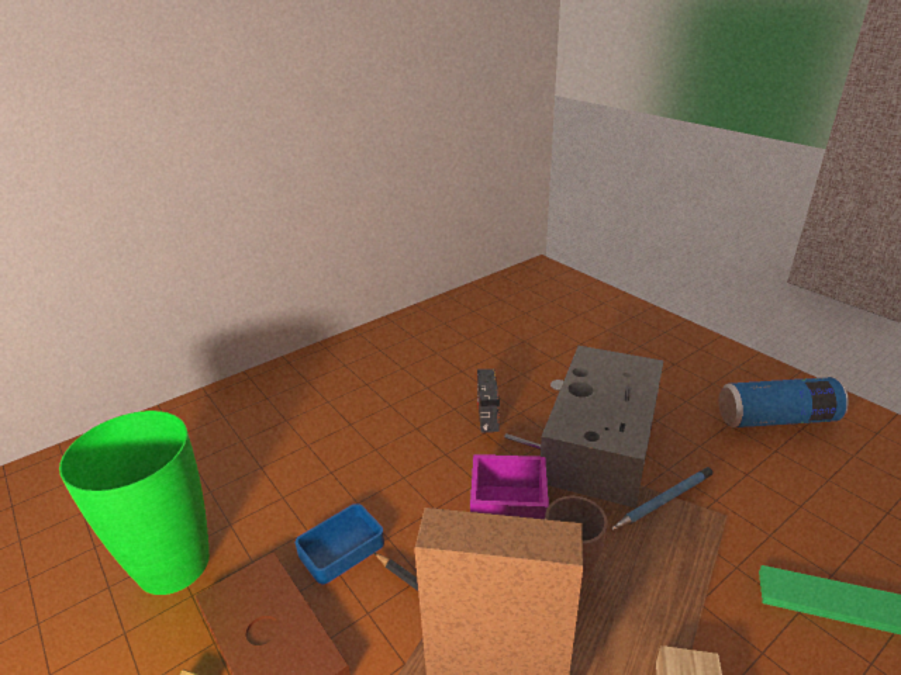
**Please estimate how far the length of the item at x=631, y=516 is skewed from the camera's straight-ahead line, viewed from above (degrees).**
59

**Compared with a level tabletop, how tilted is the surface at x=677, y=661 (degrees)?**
0

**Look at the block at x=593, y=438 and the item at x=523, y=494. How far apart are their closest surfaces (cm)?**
0.5

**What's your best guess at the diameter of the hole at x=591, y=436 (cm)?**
1.6

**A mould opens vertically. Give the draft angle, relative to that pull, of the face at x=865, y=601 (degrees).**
90

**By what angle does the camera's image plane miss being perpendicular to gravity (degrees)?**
58

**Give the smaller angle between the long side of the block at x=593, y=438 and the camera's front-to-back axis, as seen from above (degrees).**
23

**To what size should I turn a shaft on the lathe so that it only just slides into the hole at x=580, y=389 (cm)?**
2.9

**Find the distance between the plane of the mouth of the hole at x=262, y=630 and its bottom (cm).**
0.4

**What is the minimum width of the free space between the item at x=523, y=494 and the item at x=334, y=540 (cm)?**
8.7

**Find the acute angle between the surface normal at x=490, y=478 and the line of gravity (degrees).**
89

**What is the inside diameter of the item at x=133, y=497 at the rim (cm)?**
9.7

